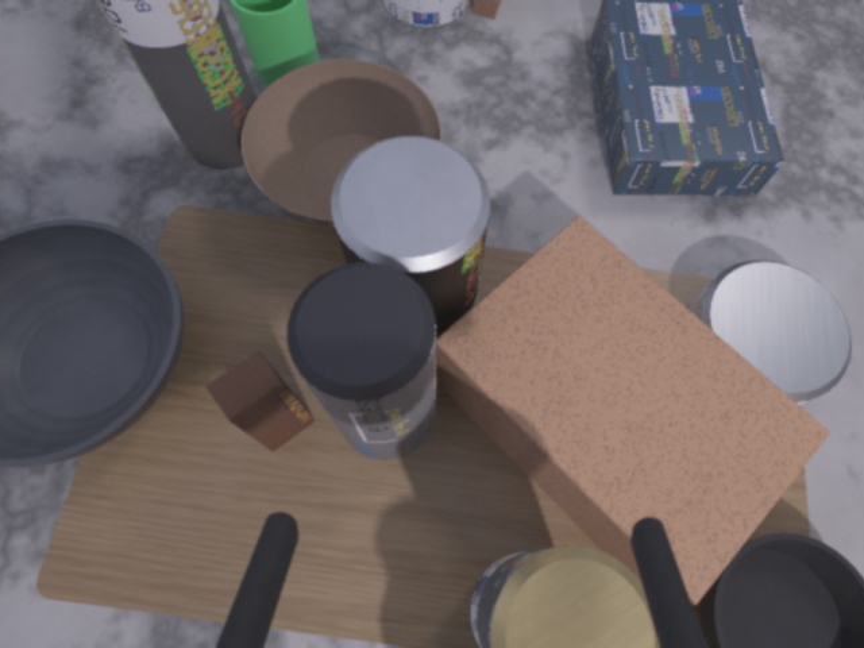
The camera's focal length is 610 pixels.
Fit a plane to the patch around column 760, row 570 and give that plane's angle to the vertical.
90°.
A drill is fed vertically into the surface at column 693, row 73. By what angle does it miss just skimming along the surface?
90°.
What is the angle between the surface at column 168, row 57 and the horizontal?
90°.
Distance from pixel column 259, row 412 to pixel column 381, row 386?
4 inches.
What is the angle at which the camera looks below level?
68°.
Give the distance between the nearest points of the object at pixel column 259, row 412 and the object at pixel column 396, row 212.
2 inches.
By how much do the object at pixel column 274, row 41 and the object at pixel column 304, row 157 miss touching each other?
1 inch.
